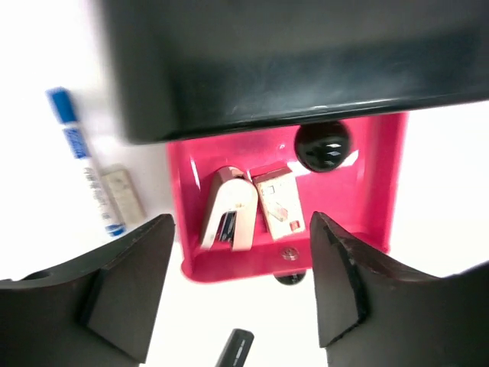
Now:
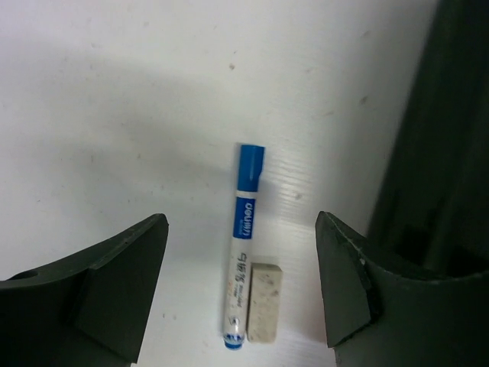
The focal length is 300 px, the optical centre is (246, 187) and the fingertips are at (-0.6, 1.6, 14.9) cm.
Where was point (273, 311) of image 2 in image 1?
[131, 199]
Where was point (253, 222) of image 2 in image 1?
[83, 142]
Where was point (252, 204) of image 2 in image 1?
[75, 130]
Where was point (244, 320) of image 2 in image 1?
[114, 213]
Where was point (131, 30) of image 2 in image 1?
out of view
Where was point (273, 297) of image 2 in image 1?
[125, 189]
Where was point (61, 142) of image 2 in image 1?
out of view
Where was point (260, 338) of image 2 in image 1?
[132, 221]
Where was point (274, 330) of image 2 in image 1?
[140, 212]
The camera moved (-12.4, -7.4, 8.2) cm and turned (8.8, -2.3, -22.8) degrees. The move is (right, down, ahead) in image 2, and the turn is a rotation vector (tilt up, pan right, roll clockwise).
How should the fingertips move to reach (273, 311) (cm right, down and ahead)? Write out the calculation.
Match in image 1: (131, 199)
Lens distortion: small
With the camera's turn undone = (131, 199) rotated by (-8.8, 2.3, 22.8) degrees = (139, 201)
Parallax in x = 139 − 273 = -134 px
Pixels from centre = 139 − 246 = -107 px
Depth = (focal length × move right − pixels from centre × move ahead) / parallax = (300 × (-12.4) − (-107) × 8.2) / (-134) = (-3720 − (-877.4)) / (-134) = -2842.6 / (-134) = 21.2 cm
Right of the camera = (x − centre x) × depth / focal length = (273 − 246) × 21.2 / 300 = 1.9 cm
Down from the camera = (y − centre y) × depth / focal length = (311 − 187) × 21.2 / 300 = 8.8 cm
Offset = (right, down, depth) − fingertips = (1.9, 8.8, 21.2) − (-0.6, 1.6, 14.9) = (2.5, 7.2, 6.3) cm
Between the fingers? no
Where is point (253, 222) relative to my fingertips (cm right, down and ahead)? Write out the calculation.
Match in image 1: (83, 142)
Lens distortion: small
With the camera's turn undone = (83, 142) rotated by (-8.8, 2.3, 22.8) degrees = (122, 133)
Parallax in x = 122 − 253 = -131 px
Pixels from centre = 122 − 246 = -124 px
Depth = (focal length × move right − pixels from centre × move ahead) / parallax = (300 × (-12.4) − (-124) × 8.2) / (-131) = (-3720 − (-1016.8)) / (-131) = -2703.2 / (-131) = 20.6 cm
Right of the camera = (x − centre x) × depth / focal length = (253 − 246) × 20.6 / 300 = 0.5 cm
Down from the camera = (y − centre y) × depth / focal length = (222 − 187) × 20.6 / 300 = 2.4 cm
Offset = (right, down, depth) − fingertips = (0.5, 2.4, 20.6) − (-0.6, 1.6, 14.9) = (1.1, 0.8, 5.7) cm
Between the fingers? no
